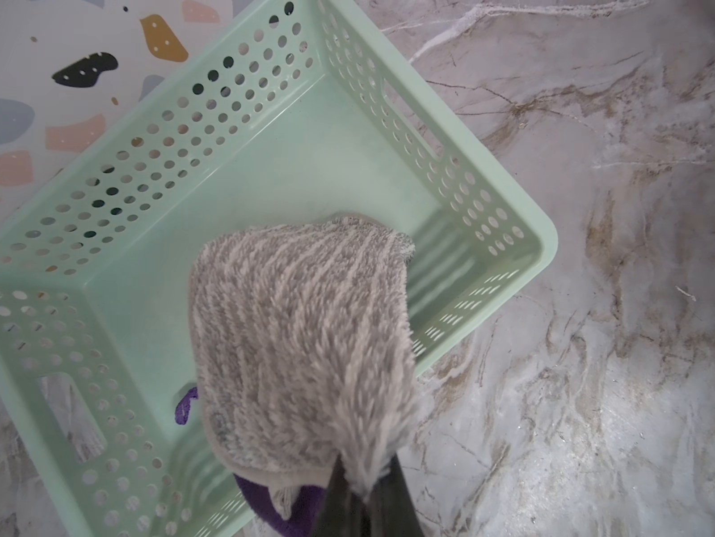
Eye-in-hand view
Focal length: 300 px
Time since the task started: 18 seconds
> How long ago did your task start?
The task started 18 seconds ago.
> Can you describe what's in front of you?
My gripper is holding a fluffy grey striped cloth over a pale green plastic basket with holes in its sides, with something purple underneath, on a marble-patterned surface.
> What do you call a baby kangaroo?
A baby kangaroo is called a joey.
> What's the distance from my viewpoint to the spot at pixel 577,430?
224 millimeters
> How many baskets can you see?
Just one
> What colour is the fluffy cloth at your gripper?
The fluffy cloth is grey with lighter stripes.
